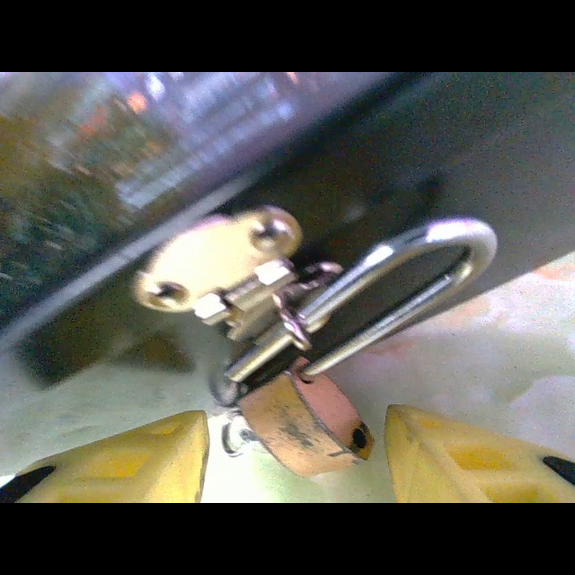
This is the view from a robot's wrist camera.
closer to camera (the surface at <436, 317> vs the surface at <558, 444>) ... surface at <558, 444>
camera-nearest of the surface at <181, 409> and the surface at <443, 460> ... surface at <443, 460>
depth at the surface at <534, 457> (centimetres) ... 6.4
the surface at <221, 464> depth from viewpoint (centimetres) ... 11.8
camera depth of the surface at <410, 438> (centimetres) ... 7.4
